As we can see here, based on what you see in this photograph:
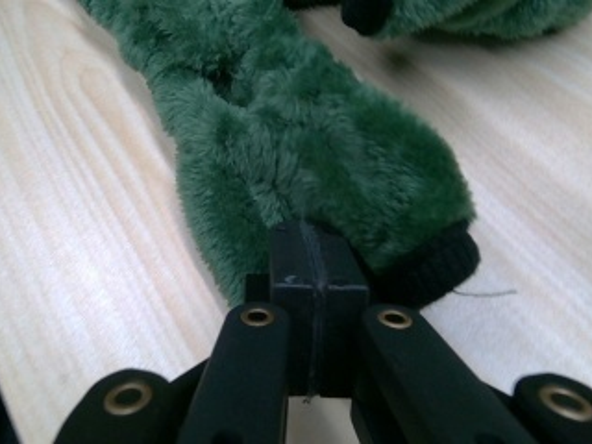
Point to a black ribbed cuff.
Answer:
(435, 269)

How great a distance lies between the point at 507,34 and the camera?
5.42 inches

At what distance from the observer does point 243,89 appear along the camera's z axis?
106 millimetres

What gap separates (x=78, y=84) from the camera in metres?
0.145

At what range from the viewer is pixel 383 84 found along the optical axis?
14.0 cm

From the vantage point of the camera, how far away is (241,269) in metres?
0.092

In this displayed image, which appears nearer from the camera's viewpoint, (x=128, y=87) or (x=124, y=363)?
(x=124, y=363)

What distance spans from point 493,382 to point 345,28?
124 mm

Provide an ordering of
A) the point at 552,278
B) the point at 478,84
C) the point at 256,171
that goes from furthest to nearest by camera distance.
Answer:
the point at 478,84
the point at 552,278
the point at 256,171

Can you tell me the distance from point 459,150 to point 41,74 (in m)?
0.155

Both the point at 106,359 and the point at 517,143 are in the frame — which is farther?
the point at 517,143

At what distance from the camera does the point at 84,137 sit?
136mm

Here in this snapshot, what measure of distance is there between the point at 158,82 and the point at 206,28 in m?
0.023

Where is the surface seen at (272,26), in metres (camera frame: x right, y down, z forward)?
(-0.006, -0.053, 0.108)

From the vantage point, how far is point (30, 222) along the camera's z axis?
0.410ft

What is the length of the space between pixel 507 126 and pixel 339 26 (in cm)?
6.8

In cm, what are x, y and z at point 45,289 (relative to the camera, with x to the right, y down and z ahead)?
(-7.7, 2.1, 11.7)

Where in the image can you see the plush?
(287, 130)

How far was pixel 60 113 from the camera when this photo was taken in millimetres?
140
